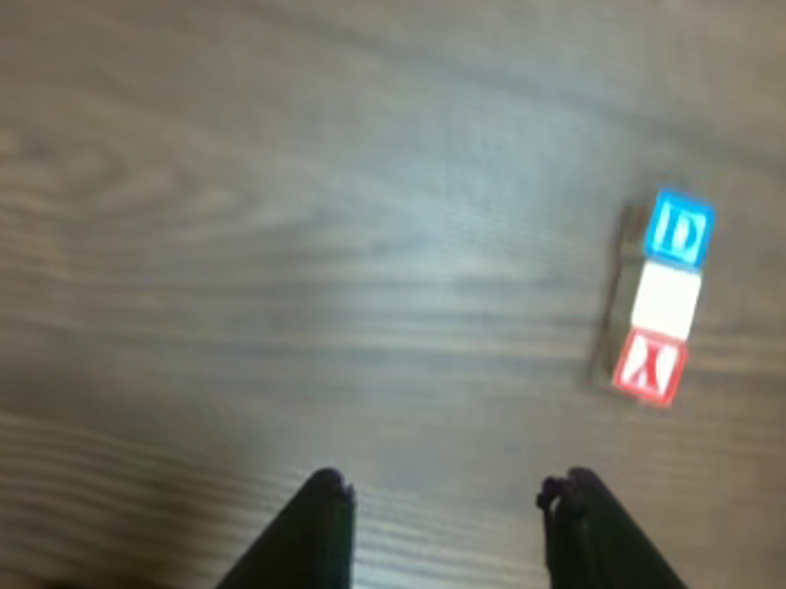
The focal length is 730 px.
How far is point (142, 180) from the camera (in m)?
0.335
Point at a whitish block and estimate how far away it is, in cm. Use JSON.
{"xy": [668, 292], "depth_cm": 34.1}
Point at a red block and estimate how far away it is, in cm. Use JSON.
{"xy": [652, 359], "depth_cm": 33.9}
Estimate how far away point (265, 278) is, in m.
0.343
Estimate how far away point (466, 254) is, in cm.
35.8
